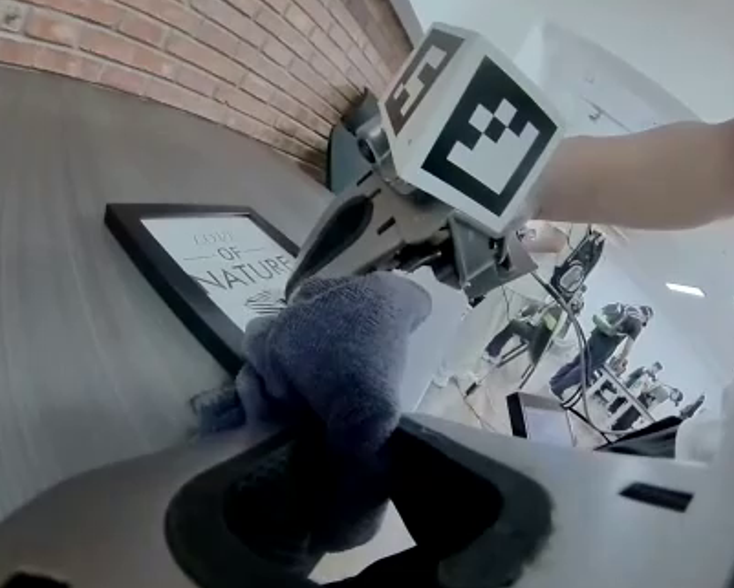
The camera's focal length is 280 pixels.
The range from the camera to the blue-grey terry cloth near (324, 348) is 9.0 cm.
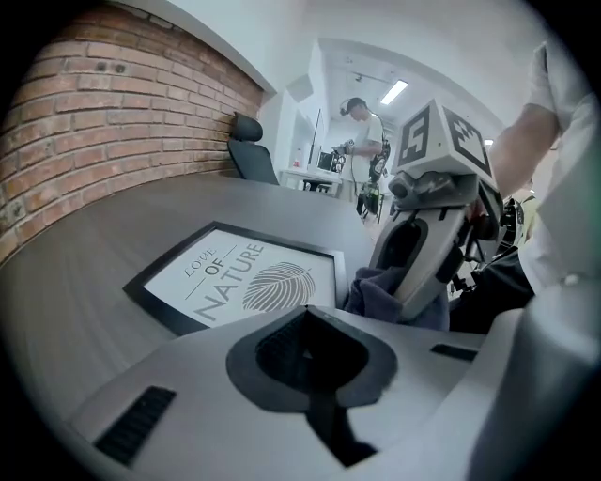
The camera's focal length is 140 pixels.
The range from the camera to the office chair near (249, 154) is 81.3 cm.
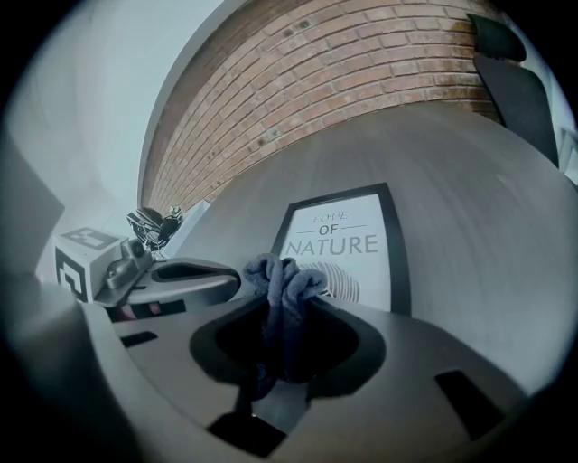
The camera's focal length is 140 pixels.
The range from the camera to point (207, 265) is 13.9 cm.
